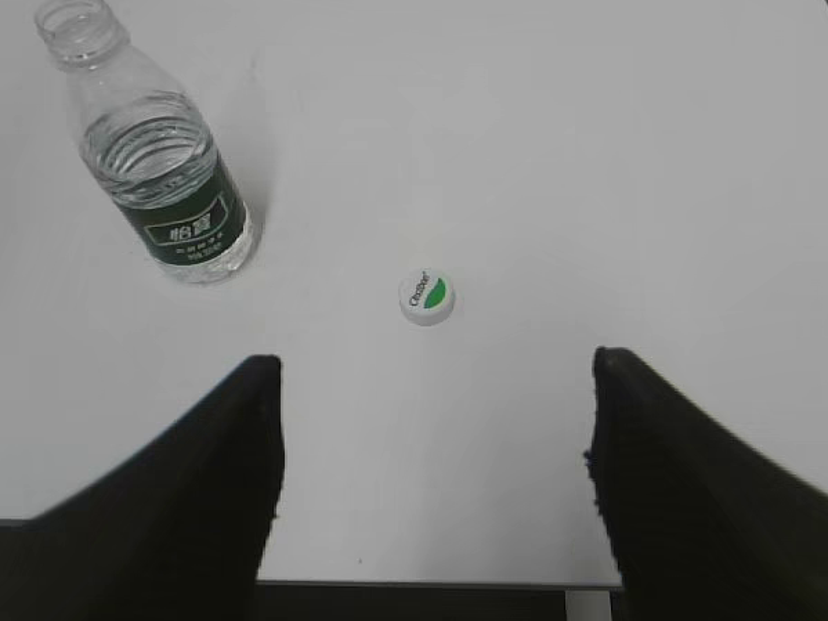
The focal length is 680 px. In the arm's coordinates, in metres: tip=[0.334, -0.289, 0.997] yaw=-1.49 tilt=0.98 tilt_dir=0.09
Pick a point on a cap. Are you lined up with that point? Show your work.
Cap: pixel (429, 298)
Going straight down, the gripper lands at: (442, 577)
Offset right in the picture ≈ -0.005 m
Offset up in the picture ≈ 0.137 m
Picture right, in the arm's axes = (cos(yaw), sin(yaw)) = (cos(-1.49), sin(-1.49)) = (0.081, -0.997)
Picture up, in the arm's axes = (-sin(yaw), cos(yaw)) = (0.997, 0.081)
Move = offset right × picture right + offset up × picture up = -0.005 × (0.081, -0.997) + 0.137 × (0.997, 0.081) = (0.136, 0.016) m
New position = tip + move = (0.334, -0.289) + (0.136, 0.016) = (0.470, -0.273) m
Length of the move = √(0.136² + 0.016²) = 0.137 m
Lined up (within 0.02 m)? 0.137 ≥ 0.02, so no
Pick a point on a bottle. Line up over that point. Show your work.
Bottle: pixel (156, 165)
Going straight down, the gripper lands at: (442, 577)
Offset right in the picture ≈ -0.131 m
Offset up in the picture ≈ 0.168 m
Picture right, in the arm's axes = (cos(yaw), sin(yaw)) = (cos(-1.49), sin(-1.49)) = (0.081, -0.997)
Picture up, in the arm's axes = (-sin(yaw), cos(yaw)) = (0.997, 0.081)
Move = offset right × picture right + offset up × picture up = -0.131 × (0.081, -0.997) + 0.168 × (0.997, 0.081) = (0.157, 0.144) m
New position = tip + move = (0.334, -0.289) + (0.157, 0.144) = (0.491, -0.145) m
Length of the move = √(0.157² + 0.144²) = 0.213 m
Already lined up (within 0.02 m)? 0.213 ≥ 0.02, so no
